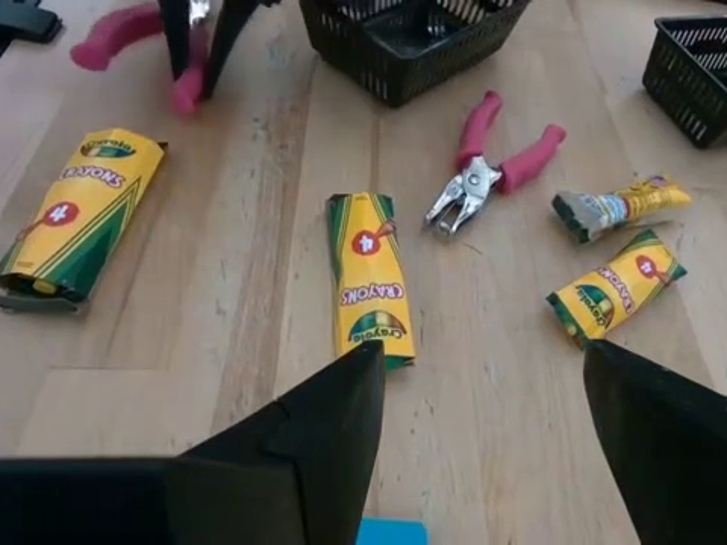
Of the yellow-and-green crayon box located at (46, 273) and the yellow crayon box located at (365, 250), which is closer to the fingertips on the gripper?
Answer:
The yellow crayon box
In the photo, does the pink-handled pliers located at (480, 179) lie right or left of the yellow-and-green crayon box located at (46, 273)?
Answer:
Right
Should the yellow-and-green crayon box located at (46, 273) go down or up in the frame in order to reach the pink-handled pliers located at (480, 179)?
Answer:
Up
If the gripper moves 400 millimetres straight forward, do its fingertips overshoot the position level with the pink-handled pliers located at (480, 179)?
Answer:
Yes
